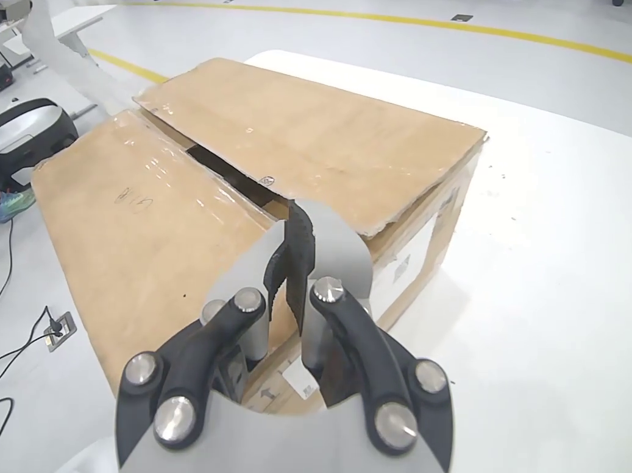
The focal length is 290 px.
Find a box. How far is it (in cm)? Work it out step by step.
Pixel: (171, 187)
Edges: (56, 250), (478, 152)
Span in pixels = √((478 − 56)² + (250 − 152)²) = 433 px
Real span ≈ 27.2 cm
Distance = focal length × real span / span in pixels = 290 × 27.2 / 433 = 18.2 cm
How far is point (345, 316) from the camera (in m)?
0.079
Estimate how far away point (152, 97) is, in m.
0.305
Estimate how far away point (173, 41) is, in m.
2.827
